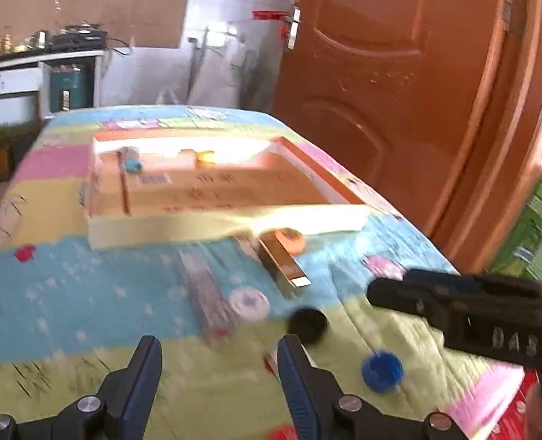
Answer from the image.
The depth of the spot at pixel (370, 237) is 36.7 centimetres.
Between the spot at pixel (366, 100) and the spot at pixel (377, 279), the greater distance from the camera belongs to the spot at pixel (366, 100).
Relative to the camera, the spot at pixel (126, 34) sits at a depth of 169.4 centimetres.
